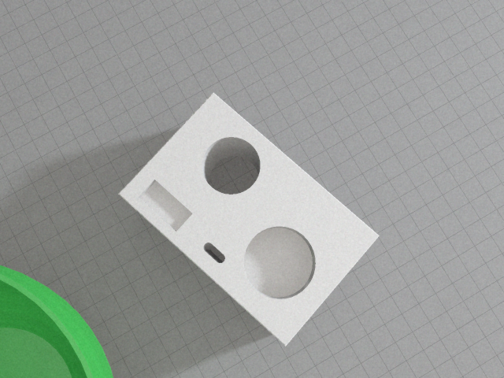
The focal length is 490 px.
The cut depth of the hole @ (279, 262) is 0.012 m.
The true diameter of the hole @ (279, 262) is 0.036 m.
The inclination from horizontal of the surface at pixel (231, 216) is 0°.
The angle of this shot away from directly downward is 8°.
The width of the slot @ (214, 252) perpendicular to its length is 0.005 m.
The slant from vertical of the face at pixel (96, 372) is 1°.
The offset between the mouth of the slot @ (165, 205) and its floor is 0.004 m.
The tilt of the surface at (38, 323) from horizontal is 40°.
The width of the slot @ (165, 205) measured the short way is 0.012 m.
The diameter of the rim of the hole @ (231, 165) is 0.030 m.
